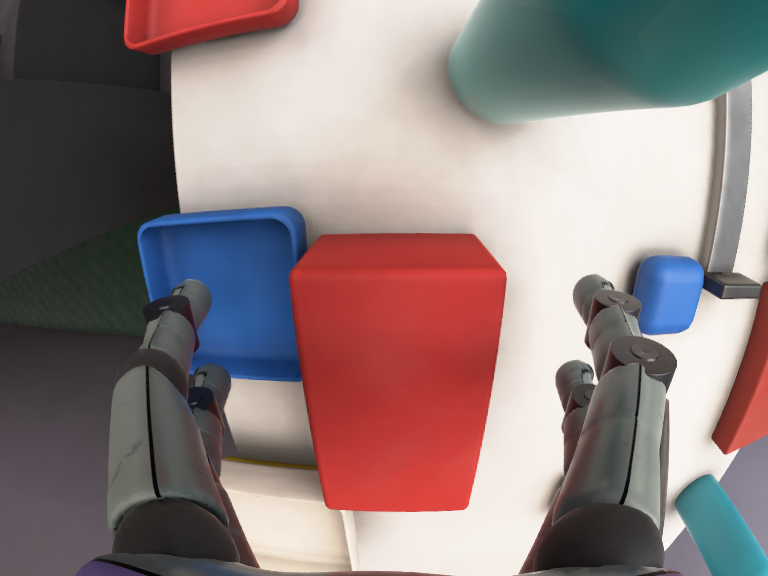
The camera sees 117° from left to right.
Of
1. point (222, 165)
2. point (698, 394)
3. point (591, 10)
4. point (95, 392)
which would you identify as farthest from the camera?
point (95, 392)

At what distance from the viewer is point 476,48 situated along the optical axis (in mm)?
96

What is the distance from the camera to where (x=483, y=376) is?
0.14 meters

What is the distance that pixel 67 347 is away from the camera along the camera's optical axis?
102.6 centimetres

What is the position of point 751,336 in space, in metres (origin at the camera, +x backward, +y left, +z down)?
(-0.196, -0.294, 0.039)

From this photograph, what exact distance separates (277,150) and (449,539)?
33.5 centimetres

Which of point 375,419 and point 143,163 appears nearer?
point 375,419

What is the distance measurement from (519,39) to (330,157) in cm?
12.0

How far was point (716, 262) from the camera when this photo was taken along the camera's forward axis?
0.17m

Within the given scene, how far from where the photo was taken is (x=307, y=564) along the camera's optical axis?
0.833 feet

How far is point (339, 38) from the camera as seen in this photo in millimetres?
150

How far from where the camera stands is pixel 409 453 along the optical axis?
0.16 meters

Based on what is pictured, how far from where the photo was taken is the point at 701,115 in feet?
0.49

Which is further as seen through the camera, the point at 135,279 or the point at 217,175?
the point at 135,279

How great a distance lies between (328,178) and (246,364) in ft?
0.37

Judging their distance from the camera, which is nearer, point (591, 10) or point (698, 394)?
point (591, 10)

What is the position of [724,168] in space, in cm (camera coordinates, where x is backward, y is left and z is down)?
(-14.9, -20.2, -7.1)

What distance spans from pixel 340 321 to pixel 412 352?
3.0 cm

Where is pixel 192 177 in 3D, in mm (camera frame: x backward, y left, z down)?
(-176, 102, -59)

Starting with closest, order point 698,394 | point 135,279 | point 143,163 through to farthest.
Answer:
point 698,394 < point 143,163 < point 135,279

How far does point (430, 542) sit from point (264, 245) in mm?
291

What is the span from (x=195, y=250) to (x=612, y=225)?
230mm

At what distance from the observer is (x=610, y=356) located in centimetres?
7.2
